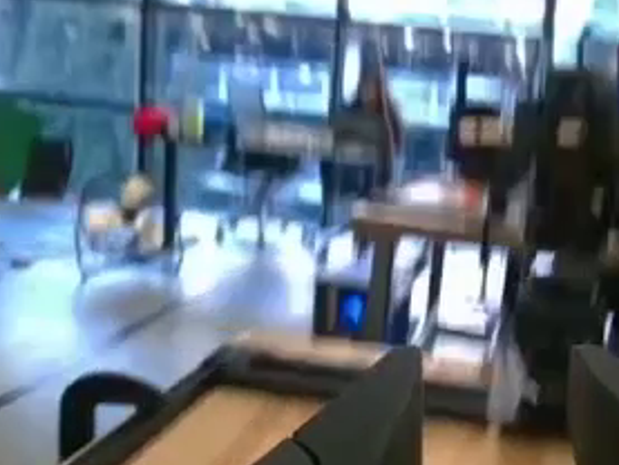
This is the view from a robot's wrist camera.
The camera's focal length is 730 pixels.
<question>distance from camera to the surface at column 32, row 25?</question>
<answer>517 centimeters</answer>
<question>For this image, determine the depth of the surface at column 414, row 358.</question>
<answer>10 centimeters</answer>
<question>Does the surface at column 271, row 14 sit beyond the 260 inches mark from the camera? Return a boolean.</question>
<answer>false</answer>
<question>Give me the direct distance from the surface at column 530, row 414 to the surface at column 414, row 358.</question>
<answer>68 centimeters</answer>
